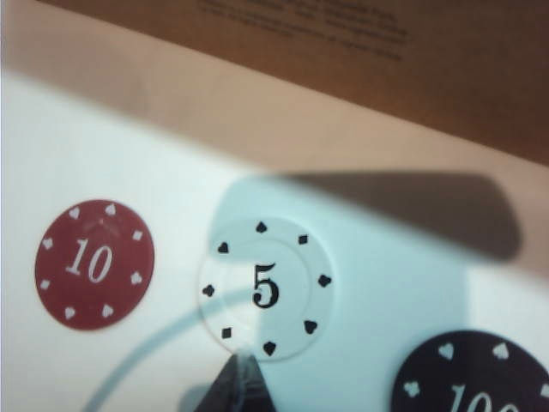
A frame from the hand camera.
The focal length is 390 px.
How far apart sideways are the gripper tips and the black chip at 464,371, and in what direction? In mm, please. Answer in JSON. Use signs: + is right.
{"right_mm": 54}
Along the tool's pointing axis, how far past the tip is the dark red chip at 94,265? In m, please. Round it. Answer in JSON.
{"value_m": 0.03}
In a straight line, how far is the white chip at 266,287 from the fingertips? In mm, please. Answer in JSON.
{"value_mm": 20}
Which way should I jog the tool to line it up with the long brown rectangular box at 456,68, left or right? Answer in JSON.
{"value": "right"}
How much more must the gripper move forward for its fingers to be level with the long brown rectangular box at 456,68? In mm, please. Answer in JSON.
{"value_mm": 22}
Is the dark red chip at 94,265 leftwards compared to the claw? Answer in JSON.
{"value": true}
